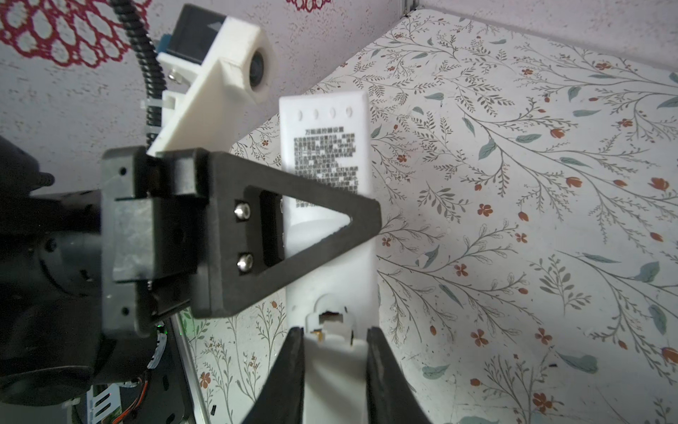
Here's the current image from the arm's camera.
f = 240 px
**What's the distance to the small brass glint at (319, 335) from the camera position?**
8.5 cm

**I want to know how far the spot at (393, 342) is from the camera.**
24.5 cm

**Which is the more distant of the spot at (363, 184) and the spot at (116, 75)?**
The spot at (116, 75)

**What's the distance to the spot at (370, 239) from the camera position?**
11.2 cm

